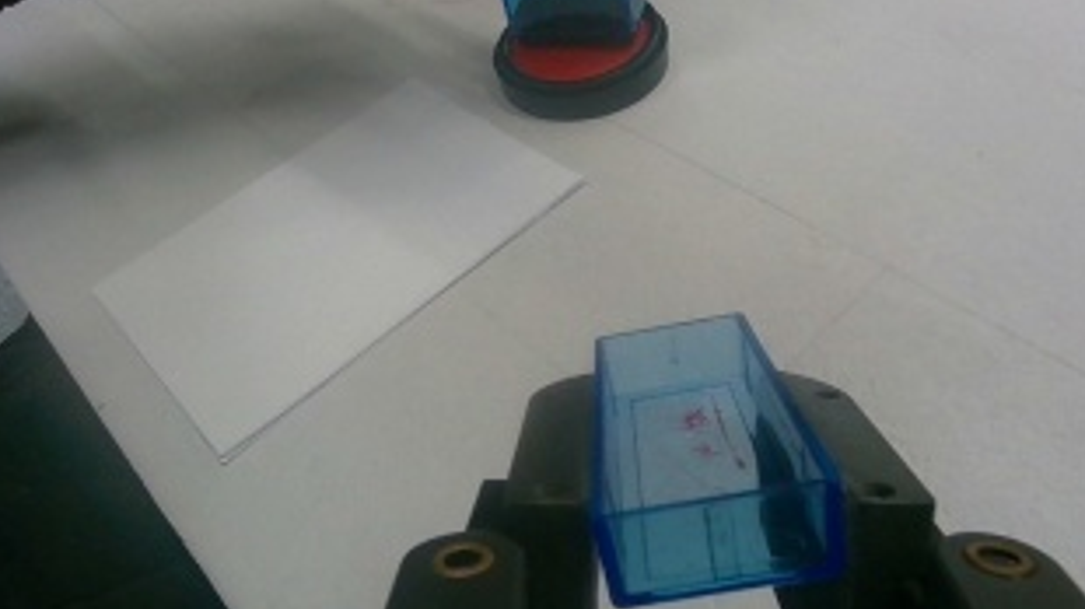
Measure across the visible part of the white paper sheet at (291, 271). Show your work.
Real size ≈ 14.5 cm
Endpoints: (162, 373), (482, 122)
Apparent size = √((482 − 162)² + (373 − 122)²) = 407 px
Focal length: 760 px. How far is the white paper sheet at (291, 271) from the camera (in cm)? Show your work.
Distance from the camera = focal length × real size / apparent size = 760 × 14.5 / 407 = 27.1 cm
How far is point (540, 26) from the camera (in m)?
0.29
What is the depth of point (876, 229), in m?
0.24
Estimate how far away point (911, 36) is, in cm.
29.2
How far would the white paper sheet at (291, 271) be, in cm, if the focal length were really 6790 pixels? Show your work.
Distance from the camera = focal length × real size / apparent size = 6790 × 14.5 / 407 = 241.9 cm
